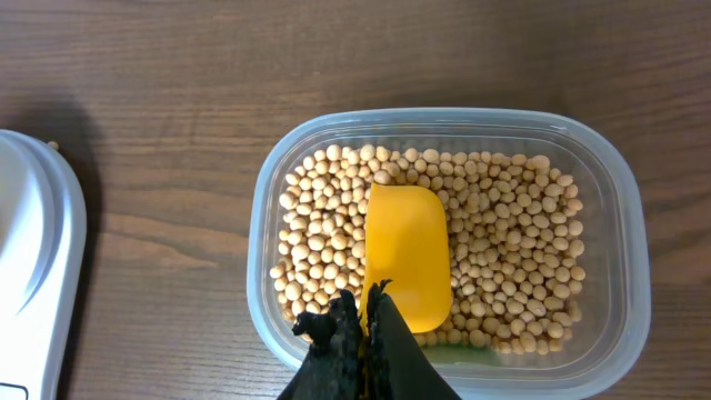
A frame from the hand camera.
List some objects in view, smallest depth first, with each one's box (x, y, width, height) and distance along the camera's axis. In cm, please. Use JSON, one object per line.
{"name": "clear plastic container", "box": [247, 108, 404, 291], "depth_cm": 13.7}
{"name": "beige bead", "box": [547, 322, 16, 17], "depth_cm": 15.5}
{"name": "beige bead", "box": [291, 299, 15, 17], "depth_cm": 16.1}
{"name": "beige bead", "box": [568, 280, 14, 14], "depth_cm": 16.1}
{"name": "beige bead", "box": [553, 284, 17, 16], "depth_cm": 16.1}
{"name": "beige bead", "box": [543, 297, 21, 14], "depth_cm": 16.2}
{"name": "beige bead", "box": [495, 324, 16, 15], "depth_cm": 16.2}
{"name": "beige bead", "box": [527, 299, 20, 18], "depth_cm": 16.4}
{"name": "beige bead", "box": [291, 243, 19, 18], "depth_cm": 16.7}
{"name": "beige bead", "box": [482, 318, 18, 18], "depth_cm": 16.7}
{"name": "beige bead", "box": [308, 236, 18, 15], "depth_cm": 16.8}
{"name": "beige bead", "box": [279, 192, 19, 18], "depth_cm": 17.0}
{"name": "beige bead", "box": [373, 170, 18, 14], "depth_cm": 17.4}
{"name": "white plastic device", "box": [0, 130, 87, 270], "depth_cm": 22.1}

